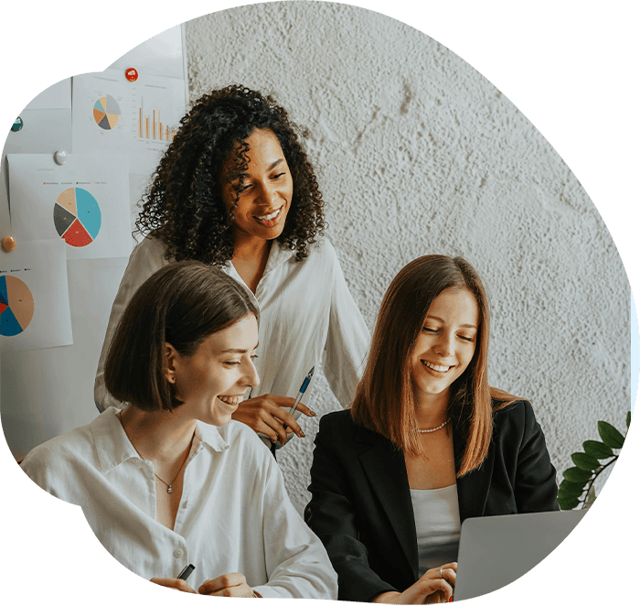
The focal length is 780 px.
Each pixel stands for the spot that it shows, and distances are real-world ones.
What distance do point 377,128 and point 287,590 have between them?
1089 mm

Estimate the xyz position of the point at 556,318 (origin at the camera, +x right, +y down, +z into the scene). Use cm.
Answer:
(56, 4, 184)

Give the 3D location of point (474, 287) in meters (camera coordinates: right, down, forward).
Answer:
(0.36, -0.03, 1.79)

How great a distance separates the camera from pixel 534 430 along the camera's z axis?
183cm

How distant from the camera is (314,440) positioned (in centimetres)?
184

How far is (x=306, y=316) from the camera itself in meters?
1.84

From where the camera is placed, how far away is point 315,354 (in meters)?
1.84

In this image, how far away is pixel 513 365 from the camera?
5.99 feet

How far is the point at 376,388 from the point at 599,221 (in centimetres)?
67

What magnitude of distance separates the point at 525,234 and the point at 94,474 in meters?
1.15

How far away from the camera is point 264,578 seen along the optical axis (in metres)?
1.81

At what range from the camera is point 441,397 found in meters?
1.80

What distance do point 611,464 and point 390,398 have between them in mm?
574

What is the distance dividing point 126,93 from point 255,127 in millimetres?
360

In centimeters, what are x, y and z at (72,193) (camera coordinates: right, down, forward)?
(-61, -27, 191)

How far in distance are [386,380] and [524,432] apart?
35cm

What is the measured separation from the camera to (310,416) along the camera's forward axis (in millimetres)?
1845

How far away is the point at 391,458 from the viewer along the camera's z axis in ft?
5.89
